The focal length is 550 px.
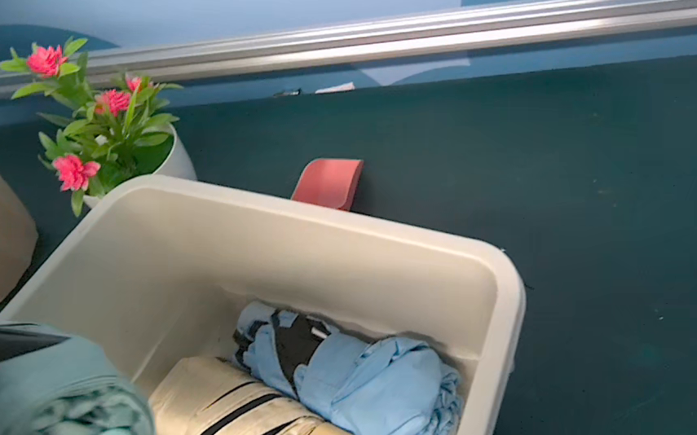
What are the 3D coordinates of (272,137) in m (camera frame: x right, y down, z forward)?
(-0.082, -0.088, 0.652)

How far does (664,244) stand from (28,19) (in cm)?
72.0

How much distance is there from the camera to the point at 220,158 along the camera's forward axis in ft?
2.131

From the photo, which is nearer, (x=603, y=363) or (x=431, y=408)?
(x=431, y=408)

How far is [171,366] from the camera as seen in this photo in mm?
449

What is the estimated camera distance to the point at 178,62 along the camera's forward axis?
25.78 inches

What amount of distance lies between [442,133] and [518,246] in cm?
16.5

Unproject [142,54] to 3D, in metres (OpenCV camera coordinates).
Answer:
(-0.233, -0.179, 0.675)

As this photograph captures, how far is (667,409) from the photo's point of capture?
350 mm

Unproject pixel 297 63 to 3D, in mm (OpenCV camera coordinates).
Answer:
(-50, -159, 612)

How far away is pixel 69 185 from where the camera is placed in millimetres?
498

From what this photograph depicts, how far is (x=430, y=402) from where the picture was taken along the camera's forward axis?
1.114 ft

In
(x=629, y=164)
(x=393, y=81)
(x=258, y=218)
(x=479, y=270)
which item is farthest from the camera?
(x=393, y=81)

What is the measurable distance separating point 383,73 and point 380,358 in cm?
37.5

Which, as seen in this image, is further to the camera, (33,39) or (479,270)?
(33,39)

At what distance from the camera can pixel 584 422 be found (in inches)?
14.24

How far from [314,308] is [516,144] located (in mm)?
265

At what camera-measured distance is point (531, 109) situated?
0.566 meters

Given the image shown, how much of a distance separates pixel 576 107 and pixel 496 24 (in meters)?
0.119

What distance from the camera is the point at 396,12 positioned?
59.0 centimetres

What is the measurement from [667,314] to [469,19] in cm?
32.4

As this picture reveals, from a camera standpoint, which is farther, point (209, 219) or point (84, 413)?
point (209, 219)

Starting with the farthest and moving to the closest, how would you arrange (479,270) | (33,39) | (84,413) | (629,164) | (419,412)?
(33,39), (629,164), (419,412), (479,270), (84,413)
